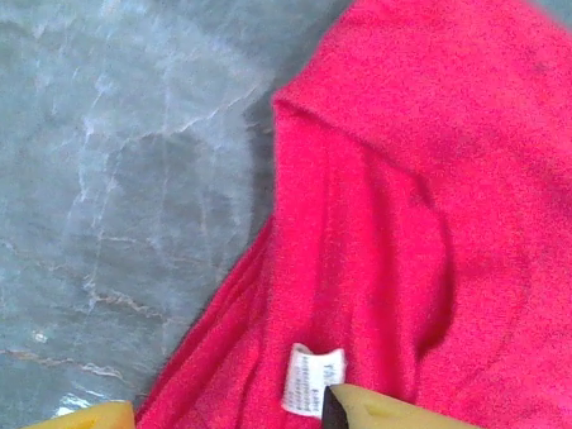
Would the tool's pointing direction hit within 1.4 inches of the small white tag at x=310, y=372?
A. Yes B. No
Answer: B
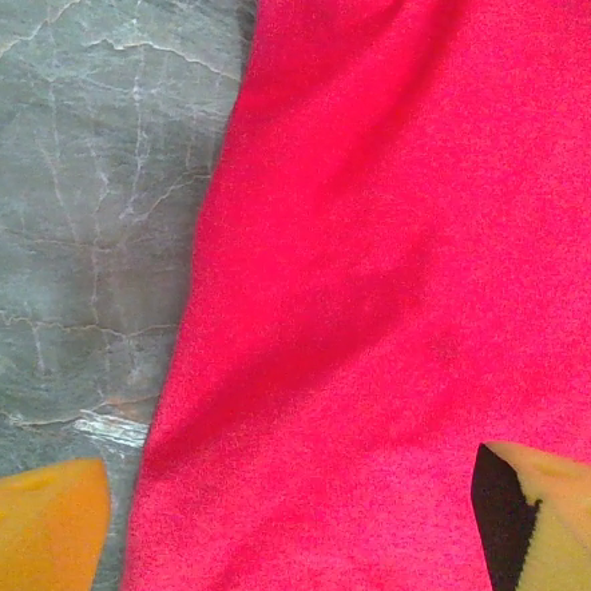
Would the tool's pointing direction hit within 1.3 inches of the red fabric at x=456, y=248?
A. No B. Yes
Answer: A
